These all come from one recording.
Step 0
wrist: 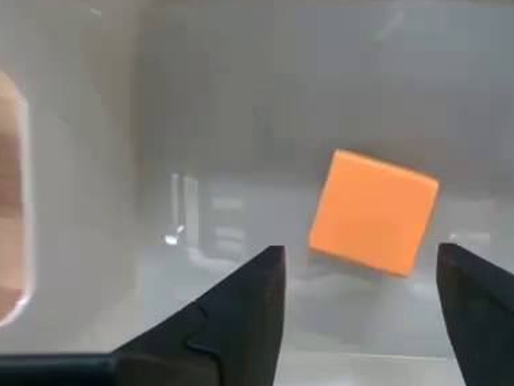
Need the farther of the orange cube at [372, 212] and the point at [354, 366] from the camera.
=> point at [354, 366]
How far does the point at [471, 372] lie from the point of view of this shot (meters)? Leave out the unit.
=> 0.082
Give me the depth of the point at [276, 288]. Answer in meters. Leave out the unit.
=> 0.090
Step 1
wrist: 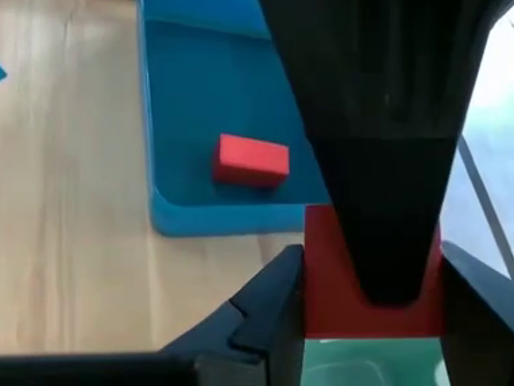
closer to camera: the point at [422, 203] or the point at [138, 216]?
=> point at [422, 203]
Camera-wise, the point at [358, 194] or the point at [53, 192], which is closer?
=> point at [358, 194]
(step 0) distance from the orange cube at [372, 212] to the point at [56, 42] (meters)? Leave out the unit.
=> 0.096
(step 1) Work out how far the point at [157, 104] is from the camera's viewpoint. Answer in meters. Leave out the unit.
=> 0.413
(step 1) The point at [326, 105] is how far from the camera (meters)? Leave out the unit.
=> 0.086
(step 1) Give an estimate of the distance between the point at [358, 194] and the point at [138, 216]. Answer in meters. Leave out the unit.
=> 0.291
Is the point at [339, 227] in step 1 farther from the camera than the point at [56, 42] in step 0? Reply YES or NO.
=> NO
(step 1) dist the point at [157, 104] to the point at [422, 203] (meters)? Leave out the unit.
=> 0.361
